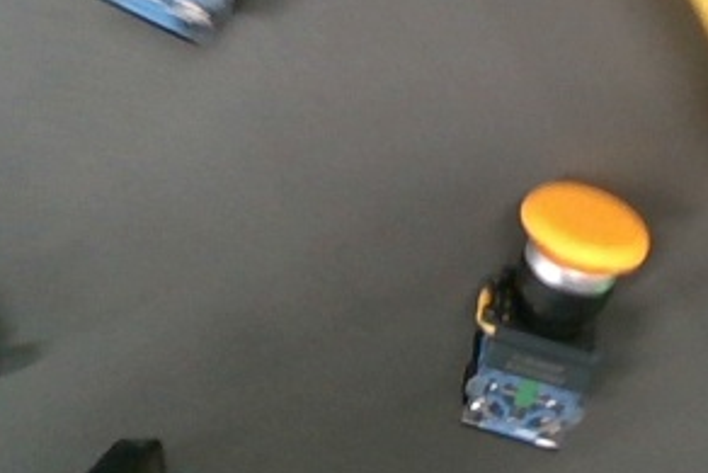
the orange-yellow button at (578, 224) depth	27.1 cm.
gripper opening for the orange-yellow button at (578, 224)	3.8 cm.
